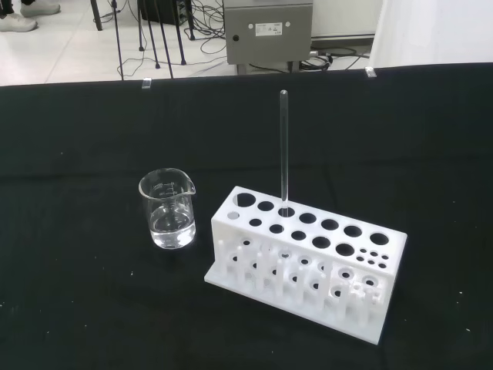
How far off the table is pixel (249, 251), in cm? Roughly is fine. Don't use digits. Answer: six centimetres
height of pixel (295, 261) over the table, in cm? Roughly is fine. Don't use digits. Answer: six centimetres
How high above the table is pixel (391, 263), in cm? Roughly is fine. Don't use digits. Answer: nine centimetres
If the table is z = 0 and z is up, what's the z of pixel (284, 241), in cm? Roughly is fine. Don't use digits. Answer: nine centimetres
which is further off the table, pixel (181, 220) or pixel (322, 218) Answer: pixel (322, 218)
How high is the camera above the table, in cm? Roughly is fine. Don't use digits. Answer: fifty centimetres
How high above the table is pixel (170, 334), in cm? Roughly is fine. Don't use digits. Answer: zero centimetres
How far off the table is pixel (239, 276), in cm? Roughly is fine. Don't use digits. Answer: two centimetres
